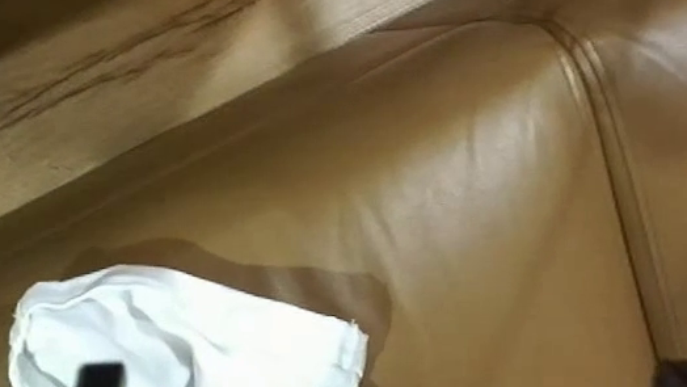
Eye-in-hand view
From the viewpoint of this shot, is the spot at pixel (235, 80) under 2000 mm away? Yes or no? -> yes
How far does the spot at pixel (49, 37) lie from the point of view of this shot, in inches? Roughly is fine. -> 39 in
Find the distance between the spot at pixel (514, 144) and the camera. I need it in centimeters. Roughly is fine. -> 68 cm
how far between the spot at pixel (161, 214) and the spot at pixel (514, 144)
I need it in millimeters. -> 244 mm
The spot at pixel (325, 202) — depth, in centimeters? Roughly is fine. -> 64 cm
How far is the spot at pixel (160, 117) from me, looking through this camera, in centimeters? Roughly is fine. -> 105 cm
